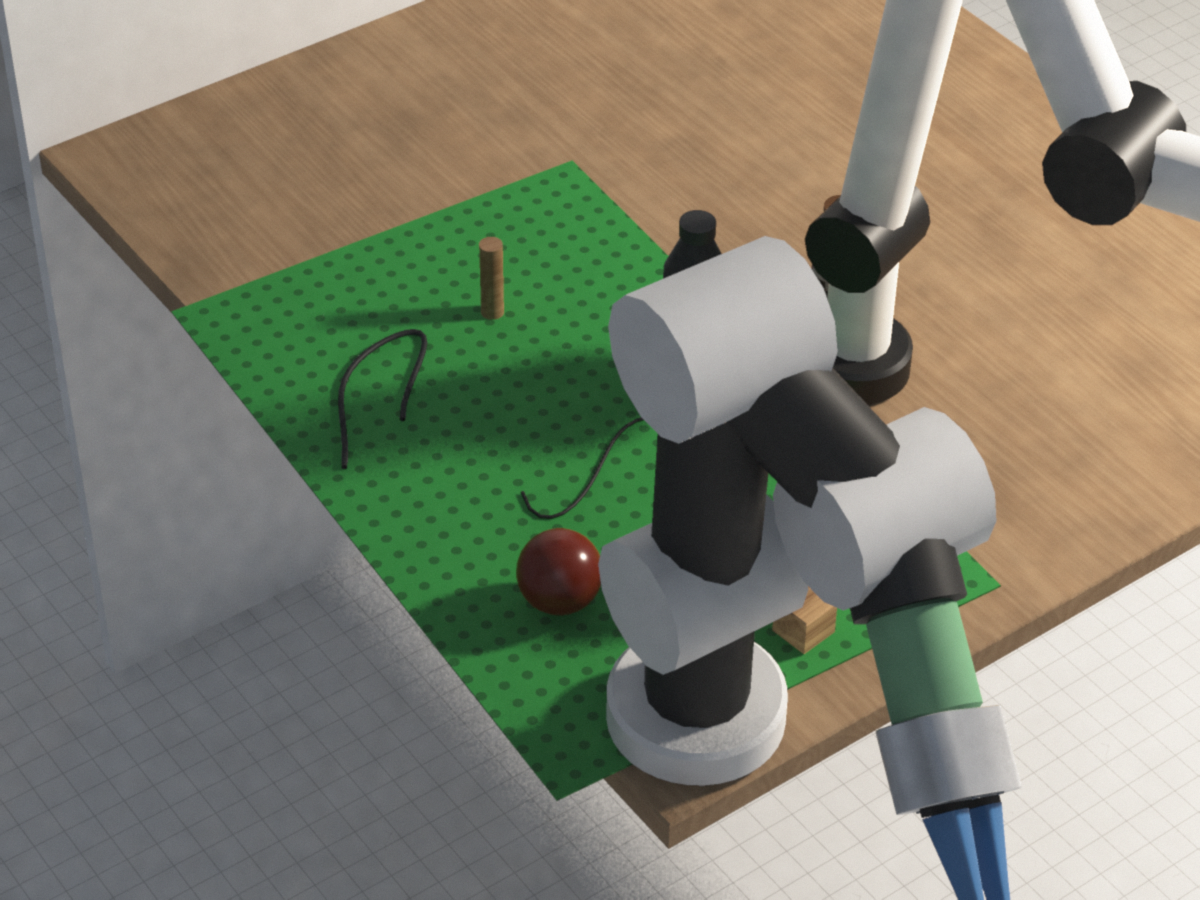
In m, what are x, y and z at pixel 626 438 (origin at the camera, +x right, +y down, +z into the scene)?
(0.022, -0.009, 2.276)

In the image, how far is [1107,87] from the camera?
189.2cm

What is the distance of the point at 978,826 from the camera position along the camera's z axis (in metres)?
1.815

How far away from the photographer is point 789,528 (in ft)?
6.084

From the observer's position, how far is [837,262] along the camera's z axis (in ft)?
7.291

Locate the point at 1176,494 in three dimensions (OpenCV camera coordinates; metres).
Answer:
(0.466, 0.036, 2.237)

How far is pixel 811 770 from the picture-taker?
2.947 metres

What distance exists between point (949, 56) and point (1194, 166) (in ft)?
2.675

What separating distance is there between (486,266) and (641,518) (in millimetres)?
280

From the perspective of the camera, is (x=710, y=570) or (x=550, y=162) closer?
(x=710, y=570)

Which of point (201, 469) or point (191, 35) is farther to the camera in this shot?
point (201, 469)

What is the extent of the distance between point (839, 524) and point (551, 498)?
474mm

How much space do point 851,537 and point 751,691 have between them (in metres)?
0.278

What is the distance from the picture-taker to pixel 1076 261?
2450 mm

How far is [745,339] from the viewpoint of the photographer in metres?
1.740

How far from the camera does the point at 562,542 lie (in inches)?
82.47

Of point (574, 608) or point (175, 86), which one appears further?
point (175, 86)

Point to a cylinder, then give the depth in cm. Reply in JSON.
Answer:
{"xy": [491, 278], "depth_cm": 235.1}
